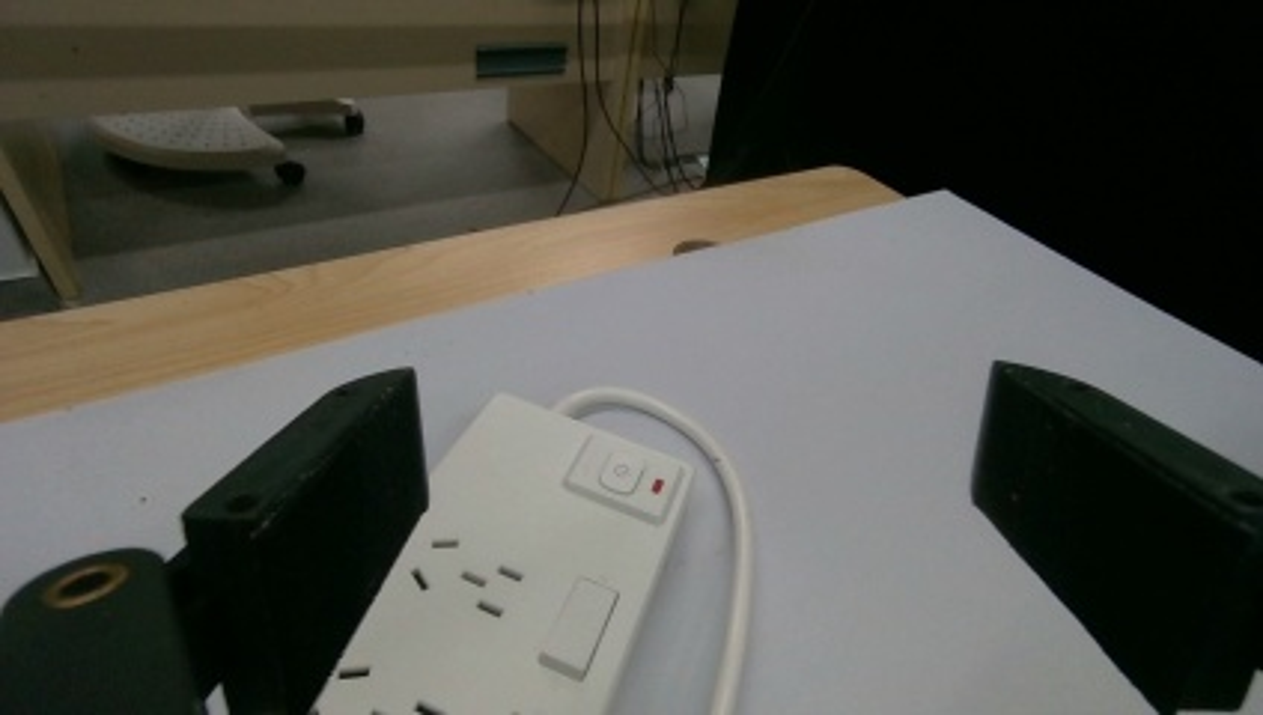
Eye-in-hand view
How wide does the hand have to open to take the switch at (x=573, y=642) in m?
0.014 meters.
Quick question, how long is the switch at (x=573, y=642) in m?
0.028 meters.
